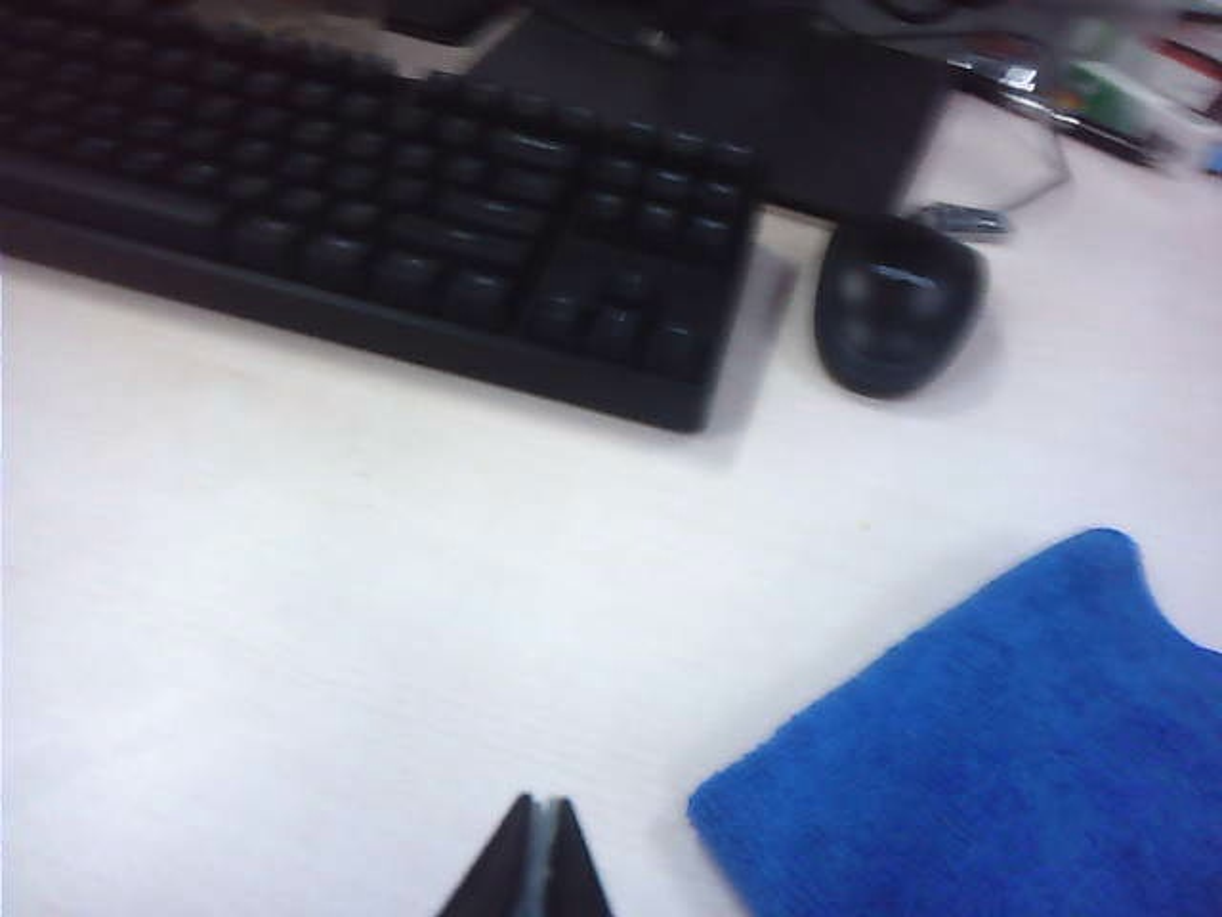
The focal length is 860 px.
(1) Determine whether the black mouse is wider than 40 mm. Answer yes or no.
Solution: Yes
